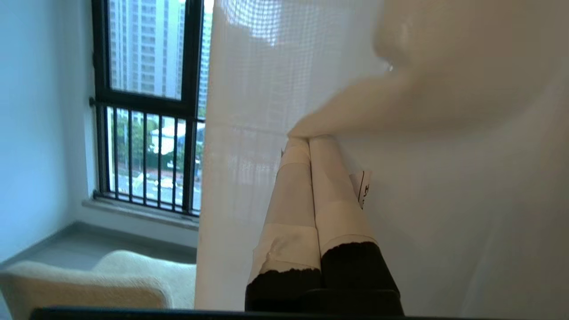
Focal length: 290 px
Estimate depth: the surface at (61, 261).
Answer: 197cm
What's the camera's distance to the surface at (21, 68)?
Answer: 169cm
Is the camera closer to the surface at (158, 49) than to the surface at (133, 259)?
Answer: No
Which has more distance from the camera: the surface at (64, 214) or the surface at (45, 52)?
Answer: The surface at (64, 214)
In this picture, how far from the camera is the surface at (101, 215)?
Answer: 224cm
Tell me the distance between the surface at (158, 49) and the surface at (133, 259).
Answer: 139cm
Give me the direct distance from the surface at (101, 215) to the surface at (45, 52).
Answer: 122cm
